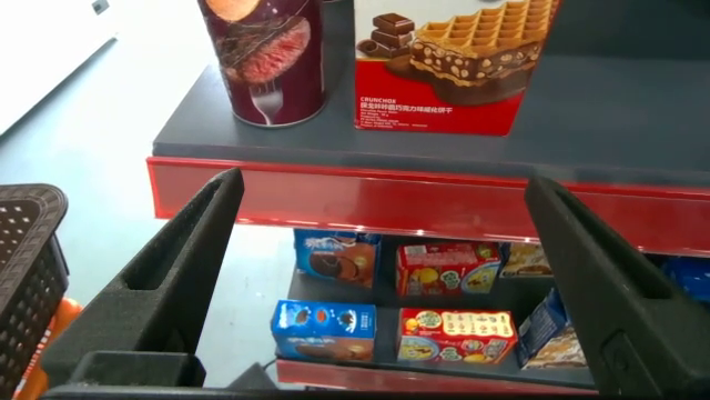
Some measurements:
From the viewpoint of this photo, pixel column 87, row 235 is 1.24 m away.
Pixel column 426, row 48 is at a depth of 0.19 m.
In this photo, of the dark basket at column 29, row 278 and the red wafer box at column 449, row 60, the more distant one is the dark basket.
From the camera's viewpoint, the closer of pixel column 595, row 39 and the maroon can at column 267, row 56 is the maroon can at column 267, row 56.
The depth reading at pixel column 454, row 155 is 0.22 m.
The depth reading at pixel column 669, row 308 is 0.08 m.
